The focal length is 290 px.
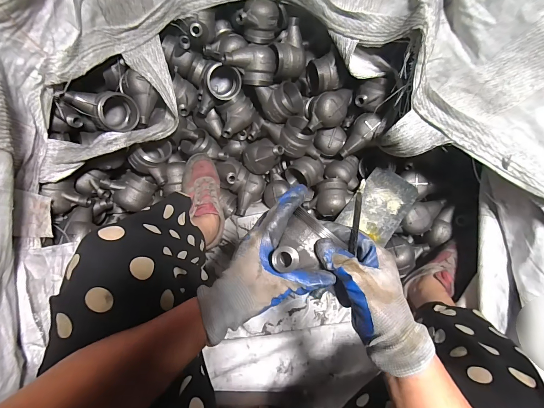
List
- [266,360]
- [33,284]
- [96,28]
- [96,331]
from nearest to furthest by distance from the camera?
1. [96,331]
2. [33,284]
3. [96,28]
4. [266,360]

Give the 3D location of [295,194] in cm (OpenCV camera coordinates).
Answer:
(2.7, -1.1, 33.2)

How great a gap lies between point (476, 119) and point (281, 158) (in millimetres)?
424

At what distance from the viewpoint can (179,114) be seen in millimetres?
663

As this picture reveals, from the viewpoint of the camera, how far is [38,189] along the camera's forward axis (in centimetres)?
52.9

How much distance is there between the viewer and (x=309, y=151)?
69.6 cm

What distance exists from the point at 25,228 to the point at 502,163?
31.69 inches

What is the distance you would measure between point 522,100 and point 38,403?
0.770 metres

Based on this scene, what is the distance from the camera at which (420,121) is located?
52.8 centimetres

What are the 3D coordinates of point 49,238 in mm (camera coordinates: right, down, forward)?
(-411, 64, 527)

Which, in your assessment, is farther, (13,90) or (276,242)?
(13,90)

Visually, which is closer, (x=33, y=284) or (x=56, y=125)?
(x=33, y=284)

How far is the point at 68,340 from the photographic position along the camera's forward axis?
0.939 ft

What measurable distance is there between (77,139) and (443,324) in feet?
2.561

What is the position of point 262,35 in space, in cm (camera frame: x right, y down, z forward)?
(-2.3, -40.1, 68.0)

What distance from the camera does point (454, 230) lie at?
688 millimetres

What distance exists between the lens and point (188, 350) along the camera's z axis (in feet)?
0.880

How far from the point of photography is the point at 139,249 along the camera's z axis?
31.0 centimetres

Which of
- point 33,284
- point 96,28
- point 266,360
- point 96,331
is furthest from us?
point 266,360

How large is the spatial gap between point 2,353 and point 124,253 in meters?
0.263

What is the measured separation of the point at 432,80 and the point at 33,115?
734 millimetres

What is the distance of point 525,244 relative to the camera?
20.28 inches

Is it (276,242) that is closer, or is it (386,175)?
(276,242)
